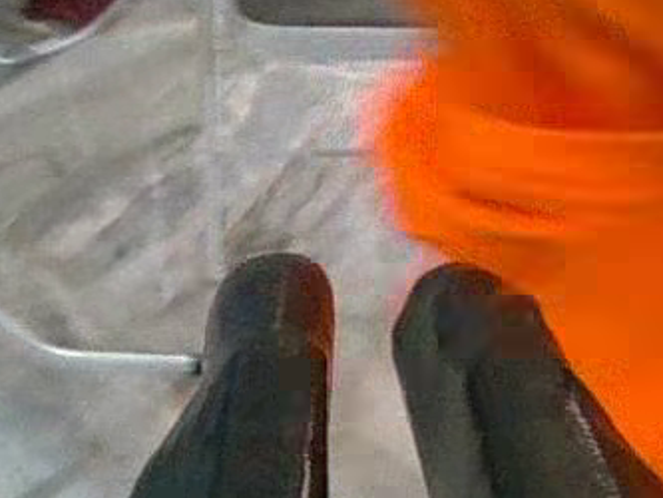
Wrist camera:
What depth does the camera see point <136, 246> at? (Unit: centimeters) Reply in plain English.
It's roughly 121.8 centimeters from the lens.
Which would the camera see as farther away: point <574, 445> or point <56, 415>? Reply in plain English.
Probably point <56, 415>.
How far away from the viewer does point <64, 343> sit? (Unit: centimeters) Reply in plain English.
Looks like 106.3 centimeters.
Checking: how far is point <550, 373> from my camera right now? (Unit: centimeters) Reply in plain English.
It's roughly 7.2 centimeters from the lens.
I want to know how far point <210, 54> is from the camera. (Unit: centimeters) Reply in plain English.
111.3 centimeters, roughly.
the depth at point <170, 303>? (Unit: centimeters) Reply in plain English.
114.0 centimeters from the camera.
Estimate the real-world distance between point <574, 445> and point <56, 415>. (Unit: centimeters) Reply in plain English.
That's roughly 99.7 centimeters.
